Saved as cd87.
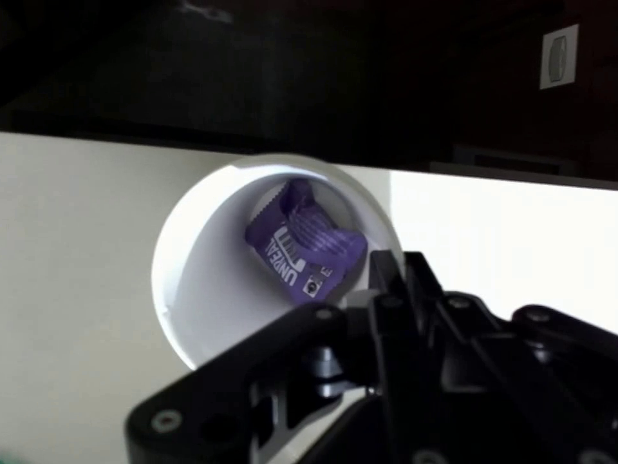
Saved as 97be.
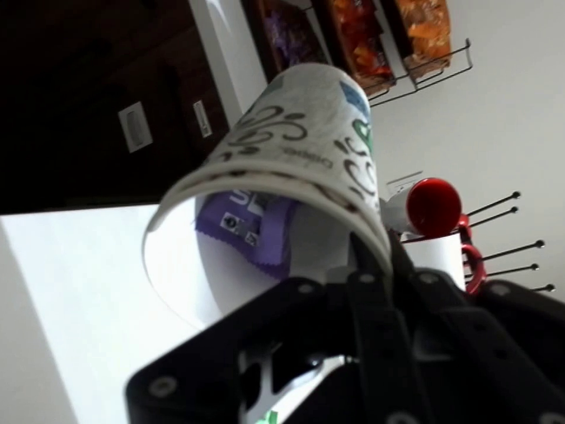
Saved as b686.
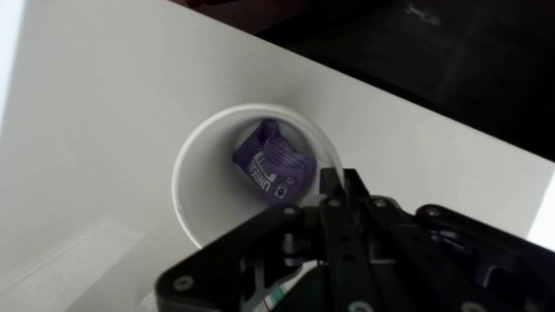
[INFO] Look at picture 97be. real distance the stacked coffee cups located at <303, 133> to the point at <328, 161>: 0.7 inches
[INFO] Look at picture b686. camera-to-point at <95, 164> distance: 11.4 inches
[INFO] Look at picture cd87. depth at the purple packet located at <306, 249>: 9.0 inches
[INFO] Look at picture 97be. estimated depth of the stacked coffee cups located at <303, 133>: 6.1 inches
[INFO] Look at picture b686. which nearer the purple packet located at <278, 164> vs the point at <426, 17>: The purple packet located at <278, 164>
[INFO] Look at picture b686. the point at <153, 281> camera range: 12.0 inches
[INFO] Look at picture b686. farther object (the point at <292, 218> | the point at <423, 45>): The point at <423, 45>
